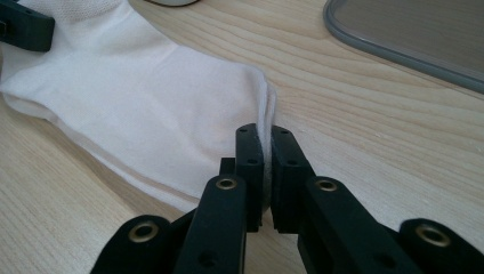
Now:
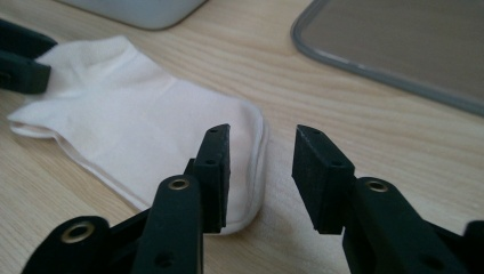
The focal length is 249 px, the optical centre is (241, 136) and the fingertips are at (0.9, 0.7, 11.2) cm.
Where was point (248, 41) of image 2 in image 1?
[275, 22]
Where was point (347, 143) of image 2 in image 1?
[385, 137]
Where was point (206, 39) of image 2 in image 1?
[229, 18]
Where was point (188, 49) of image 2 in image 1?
[210, 28]
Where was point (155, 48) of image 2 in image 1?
[175, 26]
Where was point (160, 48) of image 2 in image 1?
[180, 26]
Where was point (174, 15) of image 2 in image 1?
out of view
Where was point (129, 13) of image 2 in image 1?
out of view
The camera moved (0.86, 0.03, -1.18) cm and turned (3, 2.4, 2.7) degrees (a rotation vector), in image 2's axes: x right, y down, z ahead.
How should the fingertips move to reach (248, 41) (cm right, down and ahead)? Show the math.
Match in image 1: (275, 22)
Lens distortion: small
With the camera's turn undone = (275, 22) rotated by (-3, -2.4, -2.7) degrees = (259, 37)
Shift in x = 259 - 248 = 11 px
Pixels from centre = 259 - 241 = 18 px
Depth = (focal length * move right - pixels from centre * move ahead) / shift = (249 * 0.86 - 18 * (-1.18)) / 11 = (214.14 - (-21.24)) / 11 = 235.38 / 11 = 21.4 cm
Right of the camera = (x - centre x) * depth / focal length = (248 - 241) * 21.4 / 249 = 0.6 cm
Down from the camera = (y - centre y) * depth / focal length = (41 - 136) * 21.4 / 249 = -8.2 cm
Offset = (right, down, depth) - fingertips = (0.6, -8.2, 21.4) - (0.9, 0.7, 11.2) = (-0.3, -8.9, 10.2) cm
Would closing now pinch that exact spot? no
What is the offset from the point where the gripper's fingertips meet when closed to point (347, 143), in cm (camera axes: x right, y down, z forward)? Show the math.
Match in image 1: (385, 137)
Lens distortion: small
With the camera's turn undone = (385, 137) rotated by (-3, -2.4, -2.7) degrees = (372, 143)
Shift in x = 372 - 347 = 25 px
Pixels from centre = 372 - 241 = 131 px
Depth = (focal length * move right - pixels from centre * move ahead) / shift = (249 * 0.86 - 131 * (-1.18)) / 25 = (214.14 - (-154.58)) / 25 = 368.72 / 25 = 14.7 cm
Right of the camera = (x - centre x) * depth / focal length = (347 - 241) * 14.7 / 249 = 6.3 cm
Down from the camera = (y - centre y) * depth / focal length = (143 - 136) * 14.7 / 249 = 0.4 cm
Offset = (right, down, depth) - fingertips = (6.3, 0.4, 14.7) - (0.9, 0.7, 11.2) = (5.4, -0.3, 3.5) cm
Would closing now pinch that exact spot? no
